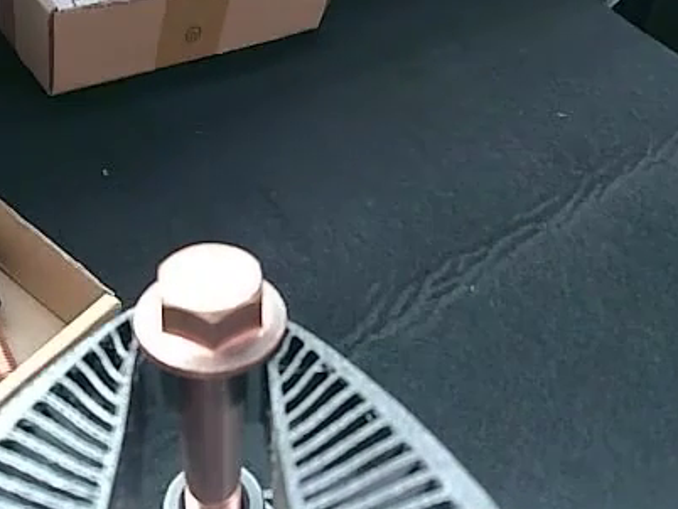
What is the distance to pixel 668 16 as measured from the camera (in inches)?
33.02

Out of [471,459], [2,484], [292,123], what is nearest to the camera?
[2,484]

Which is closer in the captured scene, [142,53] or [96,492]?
[96,492]

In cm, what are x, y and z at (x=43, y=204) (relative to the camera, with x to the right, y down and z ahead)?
(-13.0, -2.2, 32.8)

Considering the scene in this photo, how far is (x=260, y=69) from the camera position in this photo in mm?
453

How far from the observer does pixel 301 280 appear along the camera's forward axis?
1.163 feet

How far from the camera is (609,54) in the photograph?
0.639 meters

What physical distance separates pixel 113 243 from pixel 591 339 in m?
0.240

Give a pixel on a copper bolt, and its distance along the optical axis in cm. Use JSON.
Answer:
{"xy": [209, 305], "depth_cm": 11.0}

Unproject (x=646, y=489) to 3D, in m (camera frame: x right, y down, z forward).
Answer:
(0.131, 0.101, 0.349)

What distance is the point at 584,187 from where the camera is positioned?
492mm

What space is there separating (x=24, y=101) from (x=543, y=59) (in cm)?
39.1

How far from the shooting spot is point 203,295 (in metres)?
0.111

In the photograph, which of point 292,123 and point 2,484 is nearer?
point 2,484

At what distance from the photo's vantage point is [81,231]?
0.326m

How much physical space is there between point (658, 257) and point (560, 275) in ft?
0.264

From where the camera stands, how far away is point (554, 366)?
37.8cm

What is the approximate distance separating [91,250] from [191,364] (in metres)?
0.229
